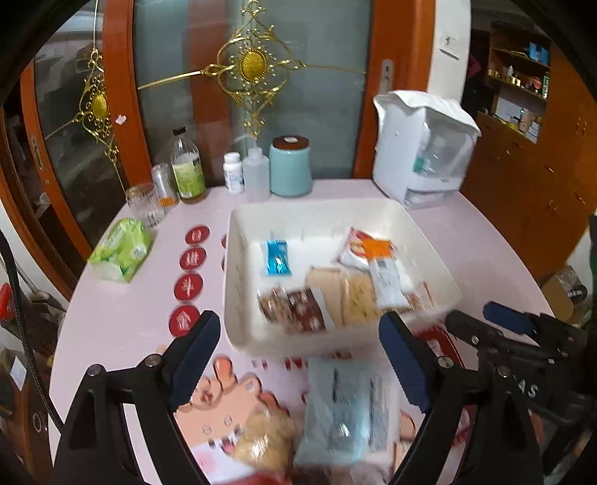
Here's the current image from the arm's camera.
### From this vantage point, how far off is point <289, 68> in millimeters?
415 millimeters

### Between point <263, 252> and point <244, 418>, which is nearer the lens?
point <244, 418>

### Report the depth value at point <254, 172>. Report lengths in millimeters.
480 millimeters

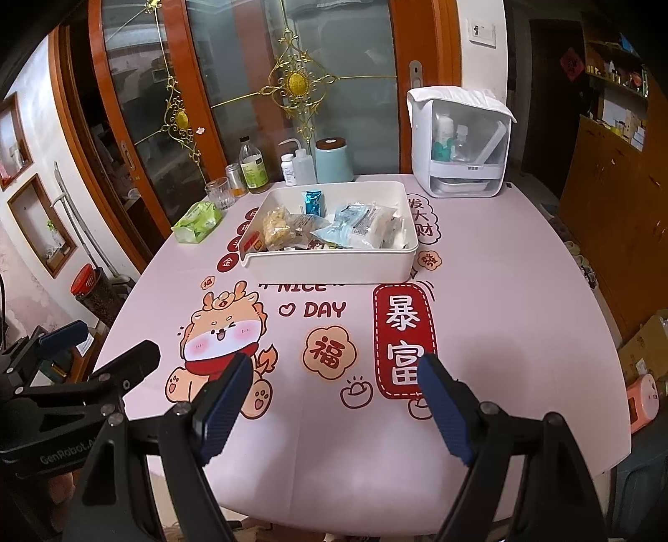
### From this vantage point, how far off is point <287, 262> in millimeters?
414 millimeters

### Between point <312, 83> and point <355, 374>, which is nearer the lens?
point <355, 374>

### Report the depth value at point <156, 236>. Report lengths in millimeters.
1226 millimeters

